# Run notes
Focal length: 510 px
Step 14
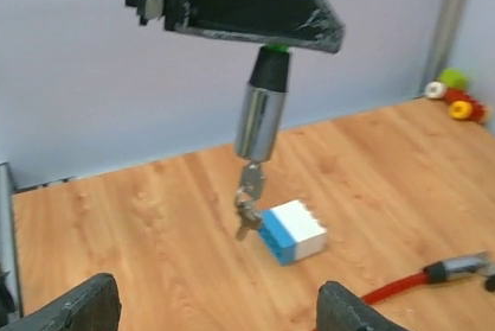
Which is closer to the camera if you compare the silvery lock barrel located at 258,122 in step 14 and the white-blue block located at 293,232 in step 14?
Depth-wise, of the silvery lock barrel located at 258,122 in step 14 and the white-blue block located at 293,232 in step 14, the nearer is the silvery lock barrel.
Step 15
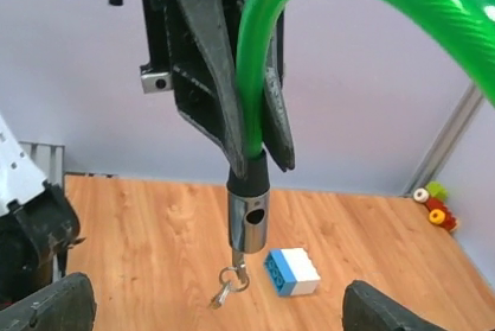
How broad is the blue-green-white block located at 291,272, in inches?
Edge to edge, the blue-green-white block located at 291,272 spans 2.6 inches.
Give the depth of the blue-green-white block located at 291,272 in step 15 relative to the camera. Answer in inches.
The blue-green-white block located at 291,272 in step 15 has a depth from the camera of 28.6 inches.
